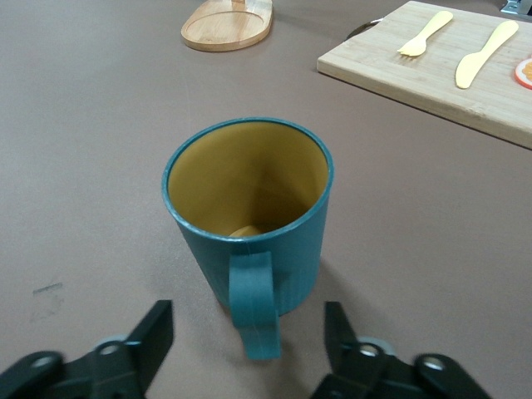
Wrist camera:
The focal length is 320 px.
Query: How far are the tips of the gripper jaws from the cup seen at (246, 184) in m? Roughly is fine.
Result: Approx. 0.09 metres
